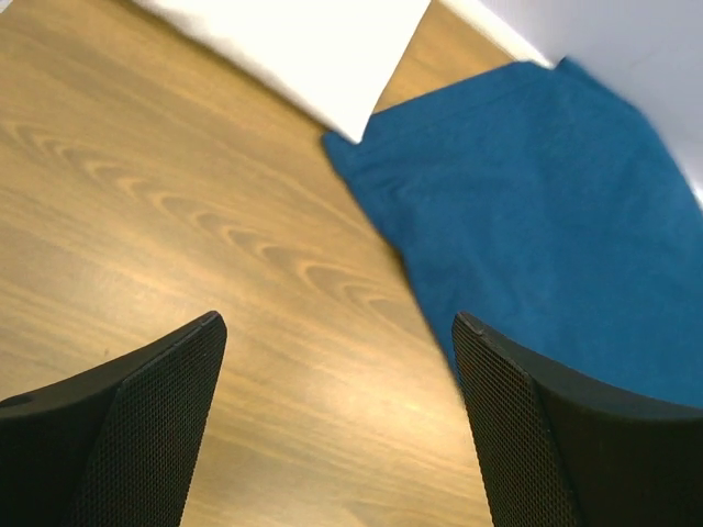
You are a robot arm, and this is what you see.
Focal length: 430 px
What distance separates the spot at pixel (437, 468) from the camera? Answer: Maybe 341 mm.
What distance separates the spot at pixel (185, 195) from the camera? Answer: Maybe 303 mm.
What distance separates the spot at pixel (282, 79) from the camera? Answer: Maybe 320 mm.
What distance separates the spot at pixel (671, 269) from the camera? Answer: Maybe 485 mm.
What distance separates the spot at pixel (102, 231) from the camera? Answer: Maybe 280 mm.
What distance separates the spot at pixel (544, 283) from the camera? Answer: Maybe 412 mm.
